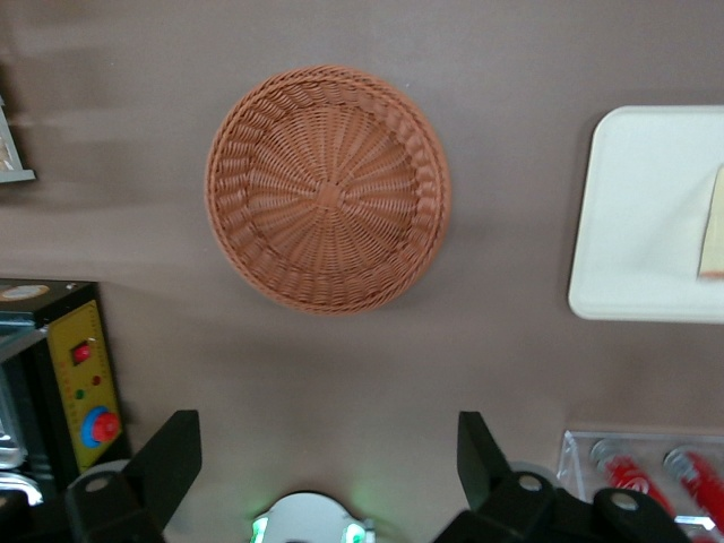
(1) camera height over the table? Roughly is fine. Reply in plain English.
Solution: It's 570 mm up.
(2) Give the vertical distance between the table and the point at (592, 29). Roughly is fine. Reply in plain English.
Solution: It's 0 mm up.
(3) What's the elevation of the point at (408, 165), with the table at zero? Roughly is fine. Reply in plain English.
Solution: Its height is 18 mm.
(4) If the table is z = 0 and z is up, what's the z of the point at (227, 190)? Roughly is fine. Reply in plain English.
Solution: It's 36 mm up.
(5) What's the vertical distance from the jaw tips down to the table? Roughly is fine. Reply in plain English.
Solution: I'd estimate 433 mm.
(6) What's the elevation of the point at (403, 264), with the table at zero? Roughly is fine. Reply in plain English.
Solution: It's 37 mm up.
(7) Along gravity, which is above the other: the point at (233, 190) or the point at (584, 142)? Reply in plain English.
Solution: The point at (233, 190) is higher.
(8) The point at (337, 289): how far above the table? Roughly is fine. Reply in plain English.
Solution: It's 31 mm up.
